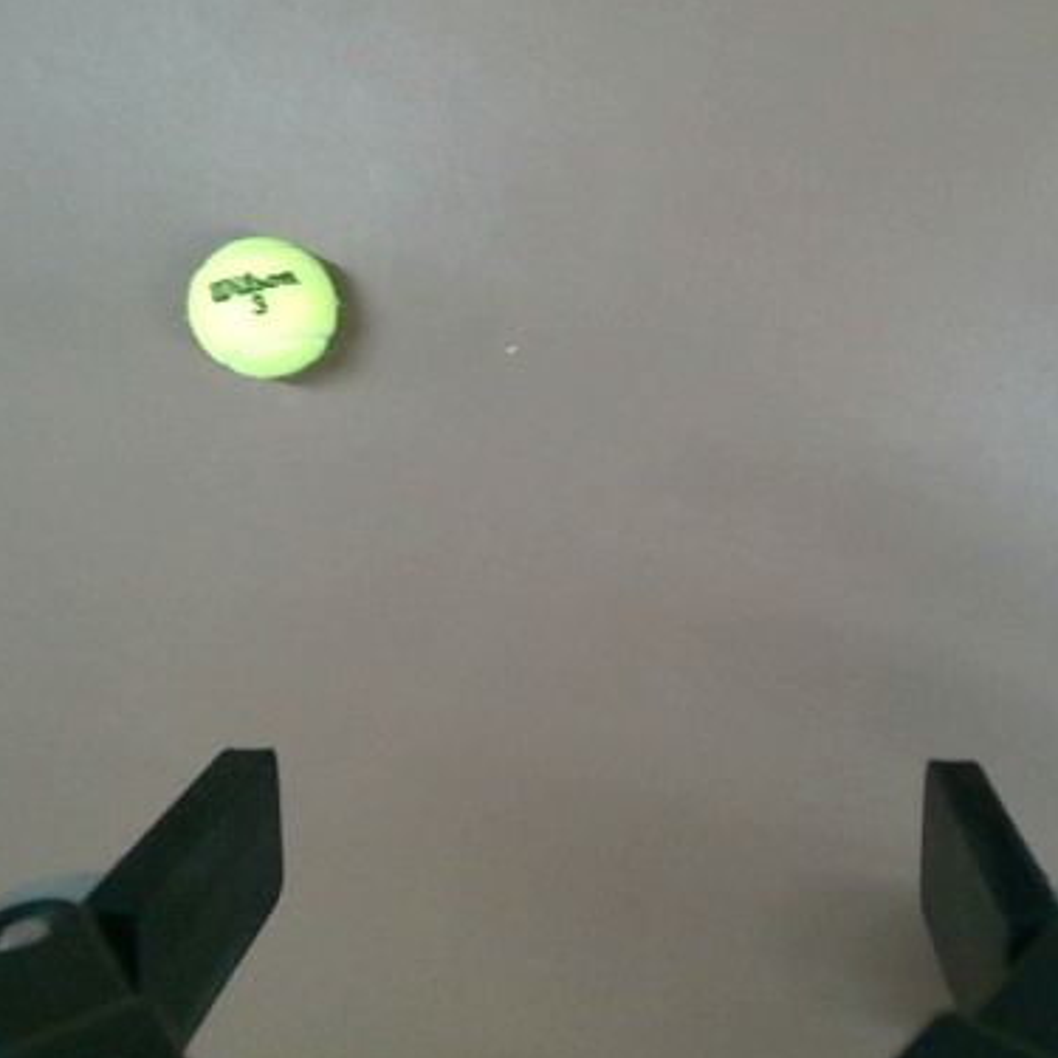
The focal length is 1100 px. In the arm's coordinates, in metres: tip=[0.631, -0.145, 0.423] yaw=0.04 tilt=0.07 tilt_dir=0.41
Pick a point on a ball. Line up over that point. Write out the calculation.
Ball: pixel (258, 297)
Spot straight below the gripper: (599, 475)
Error right in the picture ~ -0.158 m
Error up in the picture ~ 0.096 m
Picture right, in the arm's axes = (cos(yaw), sin(yaw)) = (cos(0.04), sin(0.04)) = (0.999, 0.040)
Picture up, in the arm's axes = (-sin(yaw), cos(yaw)) = (-0.040, 0.999)
Move = error right * picture right + error up * picture up = -0.158 * (0.999, 0.040) + 0.096 * (-0.040, 0.999) = (-0.162, 0.090) m
New position = tip + move = (0.631, -0.145) + (-0.162, 0.090) = (0.469, -0.055) m
Length of the move = sqrt((-0.162)**2 + 0.090**2) = 0.185 m
Lined up already (within 0.02 m)? 0.185 >= 0.02, so no
